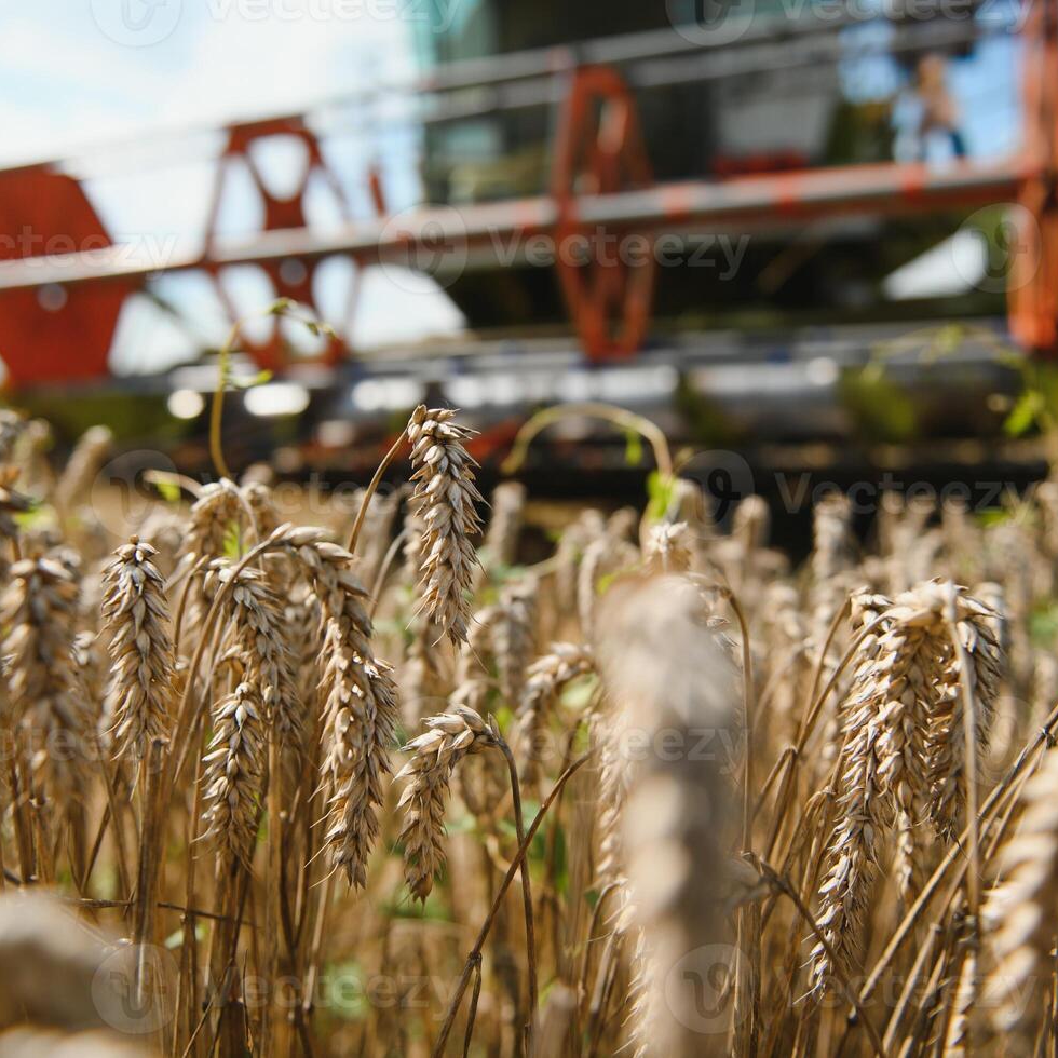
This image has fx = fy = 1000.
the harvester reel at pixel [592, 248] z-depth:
3.44 m
